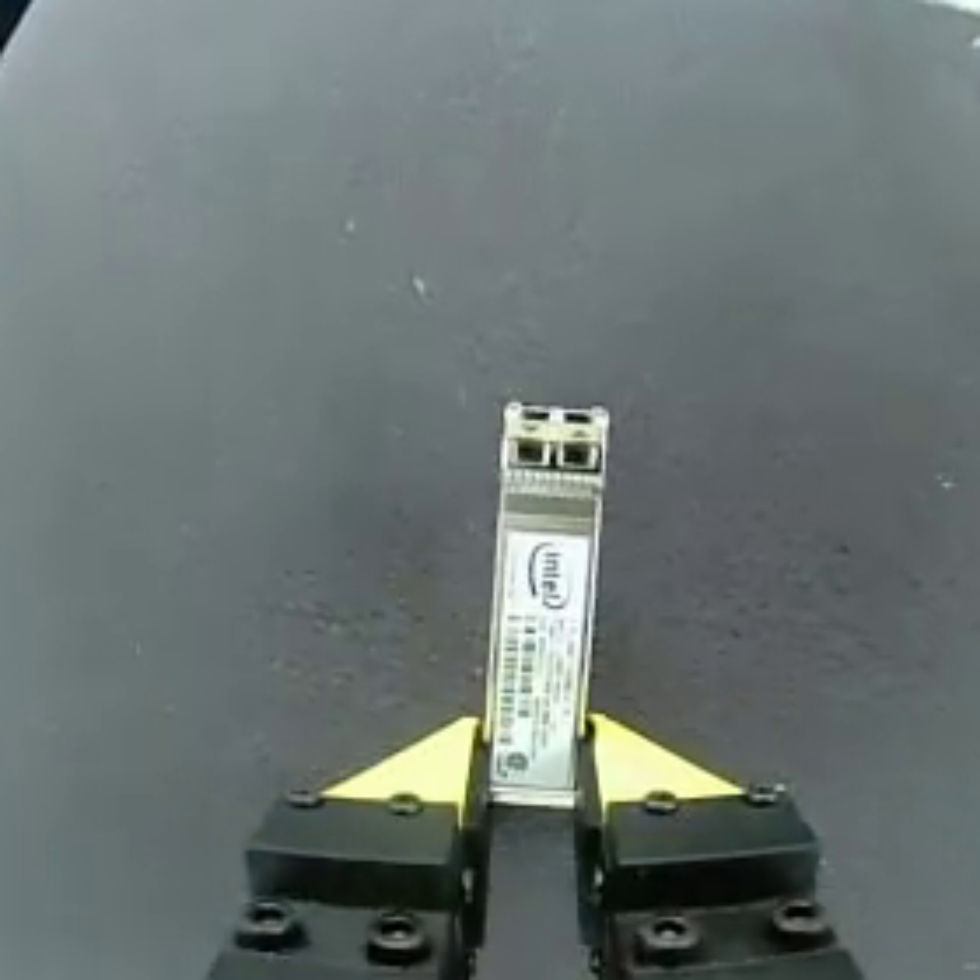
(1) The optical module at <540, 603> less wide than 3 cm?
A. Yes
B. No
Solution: A
